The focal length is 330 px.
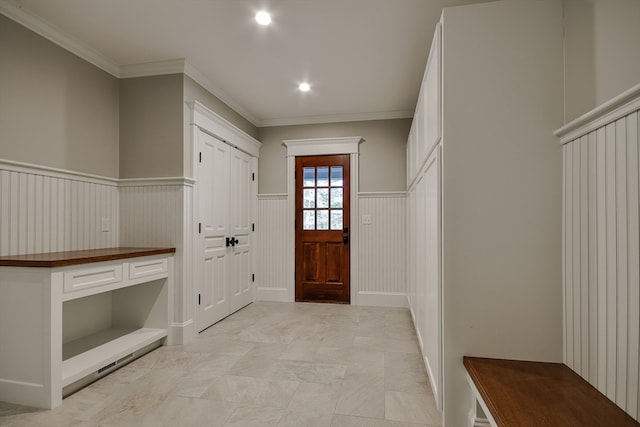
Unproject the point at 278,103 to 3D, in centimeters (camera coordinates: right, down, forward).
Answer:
(-52, -138, 414)

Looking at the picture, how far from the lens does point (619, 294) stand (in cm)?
120

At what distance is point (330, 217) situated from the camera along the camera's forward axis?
463 centimetres

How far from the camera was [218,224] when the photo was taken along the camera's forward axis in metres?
3.71

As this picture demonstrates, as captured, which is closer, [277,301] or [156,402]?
[156,402]

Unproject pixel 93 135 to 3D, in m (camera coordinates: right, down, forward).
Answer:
(-2.02, -0.70, 2.94)

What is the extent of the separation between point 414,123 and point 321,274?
2.40m

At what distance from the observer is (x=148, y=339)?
2.77 metres

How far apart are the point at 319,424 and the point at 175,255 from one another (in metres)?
1.98

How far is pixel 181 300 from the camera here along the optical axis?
3021 millimetres

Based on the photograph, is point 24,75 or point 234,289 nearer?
point 24,75

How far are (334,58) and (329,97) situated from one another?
3.04 feet

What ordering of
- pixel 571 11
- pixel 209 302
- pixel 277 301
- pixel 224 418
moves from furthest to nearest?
pixel 277 301, pixel 209 302, pixel 224 418, pixel 571 11

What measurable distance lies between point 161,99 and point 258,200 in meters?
2.01

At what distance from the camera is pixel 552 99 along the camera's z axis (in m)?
1.60

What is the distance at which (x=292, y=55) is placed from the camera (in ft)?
9.70

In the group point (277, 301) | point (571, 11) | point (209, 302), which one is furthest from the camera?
point (277, 301)

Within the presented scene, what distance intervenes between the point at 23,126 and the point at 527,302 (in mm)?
3407

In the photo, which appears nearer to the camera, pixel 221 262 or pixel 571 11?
pixel 571 11

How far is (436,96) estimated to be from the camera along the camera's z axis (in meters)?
1.88

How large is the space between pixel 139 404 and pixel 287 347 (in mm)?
1231

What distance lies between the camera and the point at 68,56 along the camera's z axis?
2.70m

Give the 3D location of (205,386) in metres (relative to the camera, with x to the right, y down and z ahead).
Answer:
(-0.78, 1.17, 2.23)
